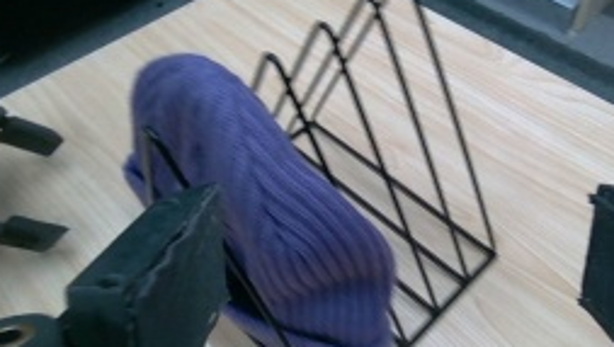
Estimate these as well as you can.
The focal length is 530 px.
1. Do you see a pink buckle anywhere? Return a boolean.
False
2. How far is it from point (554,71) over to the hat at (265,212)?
Approx. 52.4 inches
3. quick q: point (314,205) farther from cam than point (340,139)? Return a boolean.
False
